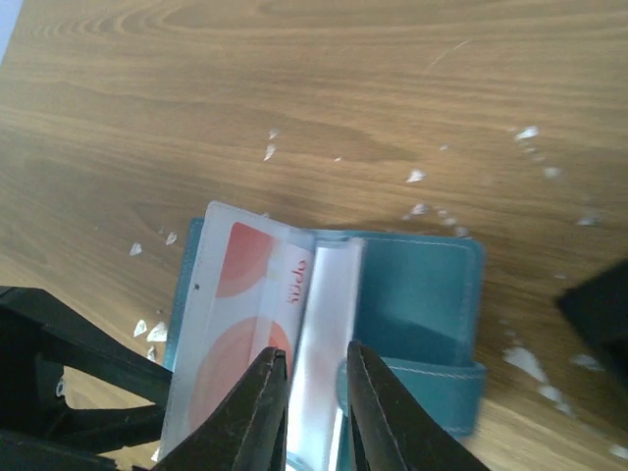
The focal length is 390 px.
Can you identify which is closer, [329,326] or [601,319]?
[601,319]

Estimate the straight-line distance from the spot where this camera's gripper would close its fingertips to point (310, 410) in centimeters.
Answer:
6.2

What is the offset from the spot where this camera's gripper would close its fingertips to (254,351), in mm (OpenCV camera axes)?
(-23, 10, 47)

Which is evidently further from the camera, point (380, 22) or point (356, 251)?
point (380, 22)

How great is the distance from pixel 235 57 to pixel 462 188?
16.8cm

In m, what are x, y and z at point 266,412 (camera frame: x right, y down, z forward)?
(-0.009, 0.033, 0.072)

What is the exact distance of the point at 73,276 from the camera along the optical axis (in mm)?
284

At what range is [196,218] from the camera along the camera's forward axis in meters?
0.226

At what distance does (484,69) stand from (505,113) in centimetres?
2.3

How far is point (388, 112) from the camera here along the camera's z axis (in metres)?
0.181

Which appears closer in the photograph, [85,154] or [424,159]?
[424,159]

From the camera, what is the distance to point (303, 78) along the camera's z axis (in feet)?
0.691

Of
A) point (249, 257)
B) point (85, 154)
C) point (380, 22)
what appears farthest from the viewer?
point (85, 154)

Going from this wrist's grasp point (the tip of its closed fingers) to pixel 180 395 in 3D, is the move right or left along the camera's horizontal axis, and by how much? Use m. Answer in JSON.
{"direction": "left", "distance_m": 0.043}

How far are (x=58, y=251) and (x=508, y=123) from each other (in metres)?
0.322

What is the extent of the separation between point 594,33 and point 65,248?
34.8 centimetres

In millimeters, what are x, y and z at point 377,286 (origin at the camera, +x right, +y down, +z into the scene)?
(24, 19, 150)

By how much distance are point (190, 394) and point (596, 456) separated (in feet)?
0.426

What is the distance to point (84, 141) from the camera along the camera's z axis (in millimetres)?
313

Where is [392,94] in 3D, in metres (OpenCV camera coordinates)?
(0.036, -0.068, 0.182)

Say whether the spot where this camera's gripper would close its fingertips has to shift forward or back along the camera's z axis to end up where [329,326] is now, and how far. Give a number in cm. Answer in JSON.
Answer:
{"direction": "forward", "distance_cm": 5.6}

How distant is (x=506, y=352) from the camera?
138 millimetres

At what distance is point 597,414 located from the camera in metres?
0.122

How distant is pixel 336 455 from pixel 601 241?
0.385 feet

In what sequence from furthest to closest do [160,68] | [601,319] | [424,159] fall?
[160,68] > [424,159] > [601,319]

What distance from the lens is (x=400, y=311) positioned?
0.145 m

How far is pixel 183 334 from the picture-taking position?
0.120 meters
